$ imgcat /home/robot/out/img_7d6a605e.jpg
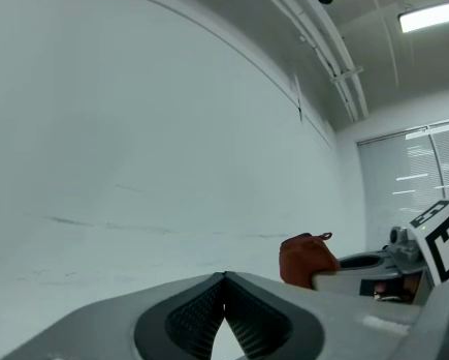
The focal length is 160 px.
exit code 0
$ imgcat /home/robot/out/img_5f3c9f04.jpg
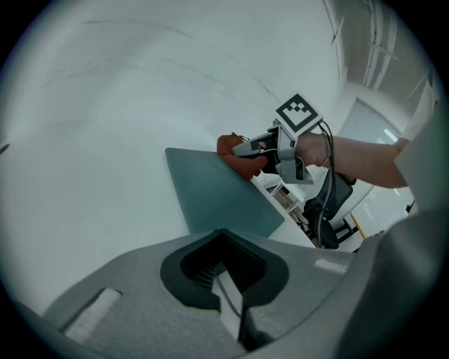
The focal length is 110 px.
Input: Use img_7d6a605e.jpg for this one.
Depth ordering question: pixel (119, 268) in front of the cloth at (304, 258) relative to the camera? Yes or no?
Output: No.
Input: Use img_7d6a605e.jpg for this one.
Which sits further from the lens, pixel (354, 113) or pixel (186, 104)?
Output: Pixel (354, 113).
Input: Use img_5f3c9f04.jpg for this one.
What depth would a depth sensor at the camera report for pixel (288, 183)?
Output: 0.192 metres.
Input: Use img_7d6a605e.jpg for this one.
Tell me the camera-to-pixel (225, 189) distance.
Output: 0.615 metres.
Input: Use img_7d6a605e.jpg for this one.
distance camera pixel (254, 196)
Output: 0.709 metres.
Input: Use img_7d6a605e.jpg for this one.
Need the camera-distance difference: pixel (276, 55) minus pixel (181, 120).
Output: 0.889 metres.
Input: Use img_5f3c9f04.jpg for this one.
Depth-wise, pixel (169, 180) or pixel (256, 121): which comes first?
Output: Pixel (169, 180).
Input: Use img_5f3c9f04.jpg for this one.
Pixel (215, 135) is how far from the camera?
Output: 0.493 metres.
